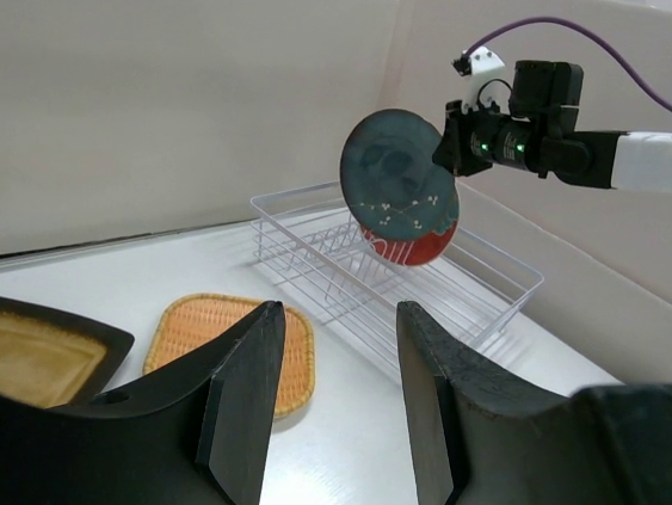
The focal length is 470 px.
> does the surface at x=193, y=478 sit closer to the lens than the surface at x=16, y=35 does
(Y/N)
Y.
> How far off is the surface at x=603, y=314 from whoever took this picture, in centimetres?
It's 79.6 cm away.
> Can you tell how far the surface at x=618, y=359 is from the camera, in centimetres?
That's 79.1 cm.
